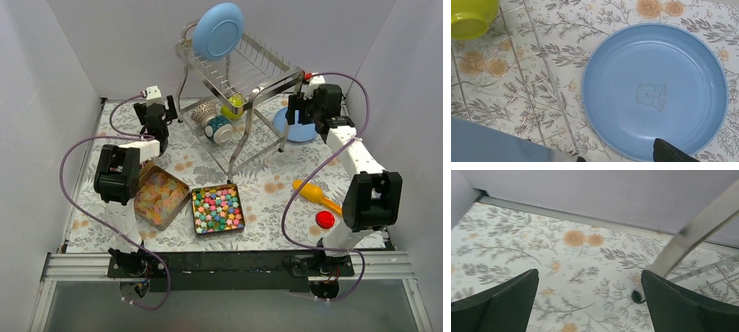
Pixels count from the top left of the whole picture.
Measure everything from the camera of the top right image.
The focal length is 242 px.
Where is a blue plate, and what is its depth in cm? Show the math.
Position in the image: (655, 89)
Edges: (583, 106), (725, 77)
Size in pixels = √((725 - 583)² + (106 - 77)²) = 145 px
Physical size ≈ 20.3 cm
Depth = focal length · physical size / size in pixels = 242 · 20.3 / 145 = 33.9 cm
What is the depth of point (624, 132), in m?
0.340
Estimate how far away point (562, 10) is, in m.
0.384
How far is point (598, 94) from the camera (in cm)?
34.8
